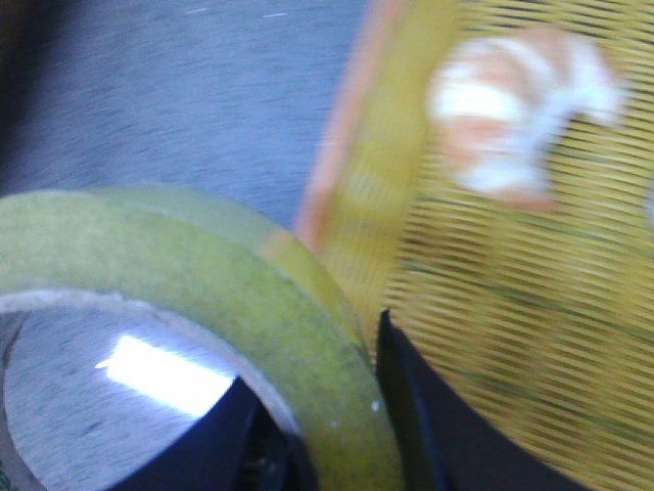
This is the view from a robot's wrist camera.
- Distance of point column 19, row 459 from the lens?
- approx. 13.0 cm
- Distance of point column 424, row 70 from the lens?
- approx. 27.3 cm
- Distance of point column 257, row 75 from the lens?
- approx. 32.4 cm
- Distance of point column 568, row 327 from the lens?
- approx. 27.1 cm
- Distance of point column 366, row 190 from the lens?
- approx. 26.2 cm
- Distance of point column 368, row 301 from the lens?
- approx. 27.4 cm
